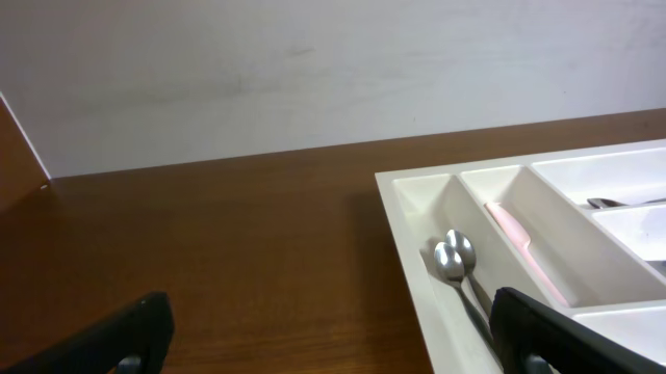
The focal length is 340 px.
Looking down from my wrist, is the tray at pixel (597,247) off to my left? (yes/no) -> no
How far does the camera sit from the tray, in millimetres? -> about 280 millimeters
